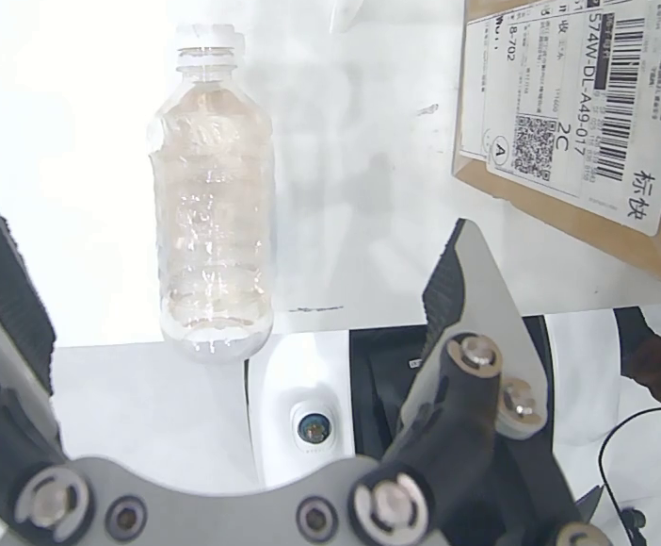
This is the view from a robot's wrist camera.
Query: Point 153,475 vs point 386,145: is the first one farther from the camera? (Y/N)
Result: Y
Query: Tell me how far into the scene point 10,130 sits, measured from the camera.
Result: 9.0 inches
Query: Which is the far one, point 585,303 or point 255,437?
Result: point 255,437
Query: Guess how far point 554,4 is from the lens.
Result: 8.0 inches
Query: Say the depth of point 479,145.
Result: 10.8 inches
